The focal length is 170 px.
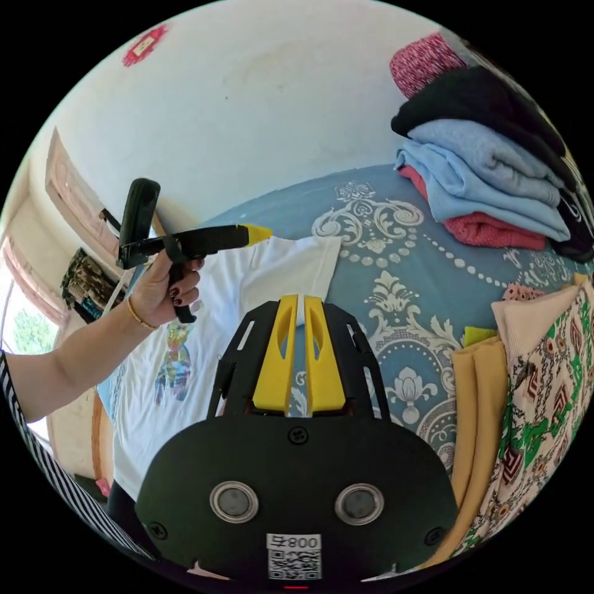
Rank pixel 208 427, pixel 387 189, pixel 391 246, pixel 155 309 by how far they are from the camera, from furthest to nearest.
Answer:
pixel 387 189 > pixel 391 246 > pixel 155 309 > pixel 208 427

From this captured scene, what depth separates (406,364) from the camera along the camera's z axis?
168 millimetres

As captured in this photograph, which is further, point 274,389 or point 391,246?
point 391,246

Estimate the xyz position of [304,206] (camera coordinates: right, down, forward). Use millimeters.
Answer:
(14, -259, 425)

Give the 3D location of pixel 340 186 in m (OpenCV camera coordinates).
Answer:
(0.118, -0.335, 0.426)

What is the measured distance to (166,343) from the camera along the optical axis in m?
0.354

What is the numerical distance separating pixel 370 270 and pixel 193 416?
0.378 m

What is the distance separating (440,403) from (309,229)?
0.380 meters

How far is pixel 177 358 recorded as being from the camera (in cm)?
31.1

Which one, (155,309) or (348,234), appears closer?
(155,309)

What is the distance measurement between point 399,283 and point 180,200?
0.940m

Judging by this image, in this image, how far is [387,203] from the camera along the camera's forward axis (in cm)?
32.4

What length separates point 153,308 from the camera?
17.9cm

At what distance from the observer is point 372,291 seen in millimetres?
233

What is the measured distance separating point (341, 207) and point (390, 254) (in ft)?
0.635

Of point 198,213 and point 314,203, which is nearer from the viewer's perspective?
point 314,203

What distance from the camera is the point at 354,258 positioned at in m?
0.275

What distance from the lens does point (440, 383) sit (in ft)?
0.462

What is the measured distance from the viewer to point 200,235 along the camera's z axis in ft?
0.580

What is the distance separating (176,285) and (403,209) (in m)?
0.427

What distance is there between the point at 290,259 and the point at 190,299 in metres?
0.193

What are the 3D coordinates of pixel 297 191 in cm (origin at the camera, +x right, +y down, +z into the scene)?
(-0.7, -36.5, 50.0)

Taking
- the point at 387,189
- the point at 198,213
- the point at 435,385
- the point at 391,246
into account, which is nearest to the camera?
the point at 435,385
